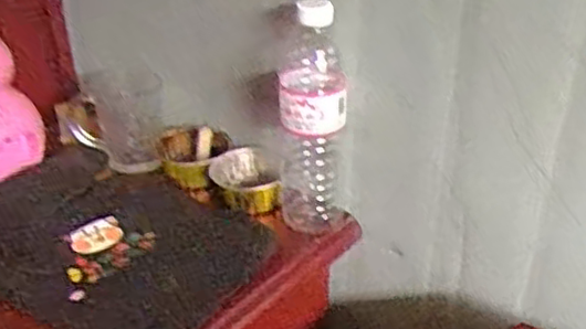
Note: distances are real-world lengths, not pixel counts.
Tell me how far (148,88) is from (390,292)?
0.316 meters

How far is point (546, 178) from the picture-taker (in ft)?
2.040

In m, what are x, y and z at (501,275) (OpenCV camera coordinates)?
(0.191, 0.102, 0.673)

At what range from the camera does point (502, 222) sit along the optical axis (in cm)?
66.0

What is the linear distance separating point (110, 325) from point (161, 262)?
0.232 feet

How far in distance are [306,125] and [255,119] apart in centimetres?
12.9

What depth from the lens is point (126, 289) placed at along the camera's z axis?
678mm

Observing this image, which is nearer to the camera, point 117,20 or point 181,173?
point 117,20

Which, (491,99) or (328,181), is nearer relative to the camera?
(491,99)

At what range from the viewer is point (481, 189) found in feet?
2.178

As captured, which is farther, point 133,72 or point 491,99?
point 133,72

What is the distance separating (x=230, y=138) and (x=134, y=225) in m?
0.143

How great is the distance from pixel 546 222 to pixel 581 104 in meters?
0.114

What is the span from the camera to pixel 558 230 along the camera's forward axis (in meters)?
0.628

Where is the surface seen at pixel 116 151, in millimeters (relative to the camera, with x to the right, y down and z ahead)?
(-187, -12, 839)

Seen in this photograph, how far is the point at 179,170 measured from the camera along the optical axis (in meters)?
0.774

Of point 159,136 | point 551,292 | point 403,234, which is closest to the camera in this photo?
point 551,292

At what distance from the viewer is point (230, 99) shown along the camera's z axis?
30.45 inches

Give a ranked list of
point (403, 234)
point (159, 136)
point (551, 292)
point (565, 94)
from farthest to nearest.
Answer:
point (159, 136) > point (403, 234) > point (551, 292) > point (565, 94)

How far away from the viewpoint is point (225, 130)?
80.5cm

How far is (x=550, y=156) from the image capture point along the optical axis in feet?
2.013

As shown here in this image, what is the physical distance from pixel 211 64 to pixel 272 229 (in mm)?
167

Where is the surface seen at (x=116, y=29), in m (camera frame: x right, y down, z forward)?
(-0.157, -0.121, 0.712)
